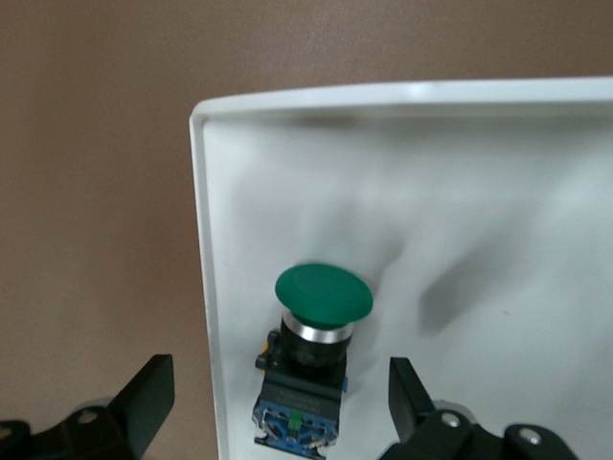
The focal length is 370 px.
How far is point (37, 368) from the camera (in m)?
0.303
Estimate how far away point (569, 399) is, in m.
0.197
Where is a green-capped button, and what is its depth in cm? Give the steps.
Position in the image: (324, 296)
Endpoints: (277, 296), (372, 296)
Apparent size = 372 − 277 = 95 px
Physical size ≈ 4.7 cm
Depth = focal length × physical size ÷ apparent size = 370 × 4.7 ÷ 95 = 18.3 cm
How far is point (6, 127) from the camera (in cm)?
24.9
